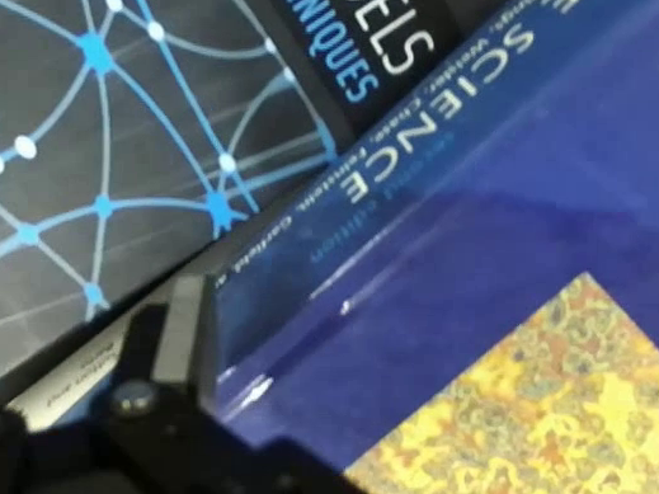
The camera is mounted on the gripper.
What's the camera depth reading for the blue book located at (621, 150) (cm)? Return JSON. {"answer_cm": 15.3}
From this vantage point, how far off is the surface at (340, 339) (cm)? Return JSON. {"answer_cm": 15.6}
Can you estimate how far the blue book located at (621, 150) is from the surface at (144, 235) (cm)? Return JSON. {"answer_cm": 9.9}
